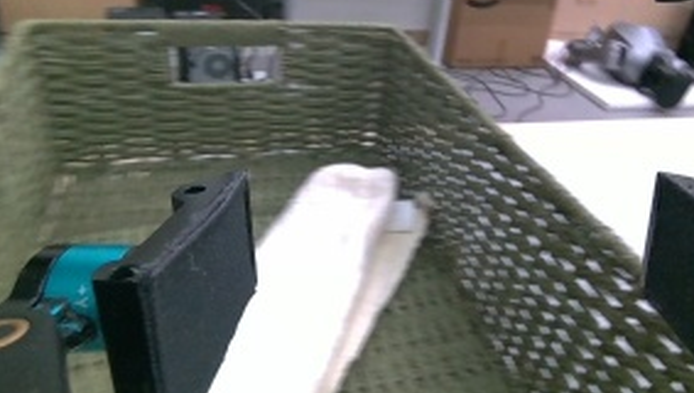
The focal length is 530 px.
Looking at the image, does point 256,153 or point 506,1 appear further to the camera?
point 506,1

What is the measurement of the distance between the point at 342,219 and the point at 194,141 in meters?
0.151

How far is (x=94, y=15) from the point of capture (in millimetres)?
2236

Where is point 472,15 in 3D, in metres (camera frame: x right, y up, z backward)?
(0.575, 0.827, -2.367)

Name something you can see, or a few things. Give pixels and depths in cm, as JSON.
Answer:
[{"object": "cloth", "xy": [307, 298], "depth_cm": 31.5}]

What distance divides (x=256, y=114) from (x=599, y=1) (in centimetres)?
295.5

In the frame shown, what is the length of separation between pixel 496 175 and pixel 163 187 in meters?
0.255

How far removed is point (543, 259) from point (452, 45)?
2.364 metres

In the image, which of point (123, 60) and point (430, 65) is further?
point (123, 60)

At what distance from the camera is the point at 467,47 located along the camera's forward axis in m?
2.458

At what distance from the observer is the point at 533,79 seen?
248.3 cm

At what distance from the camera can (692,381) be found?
0.561ft

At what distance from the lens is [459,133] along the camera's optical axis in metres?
0.315

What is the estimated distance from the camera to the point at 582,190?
46.5 cm

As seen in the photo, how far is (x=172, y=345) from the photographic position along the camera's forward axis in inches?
2.90

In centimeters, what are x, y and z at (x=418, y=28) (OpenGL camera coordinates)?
(28.1, 65.9, -204.8)

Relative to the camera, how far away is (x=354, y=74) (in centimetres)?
43.5

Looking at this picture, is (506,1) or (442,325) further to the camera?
(506,1)
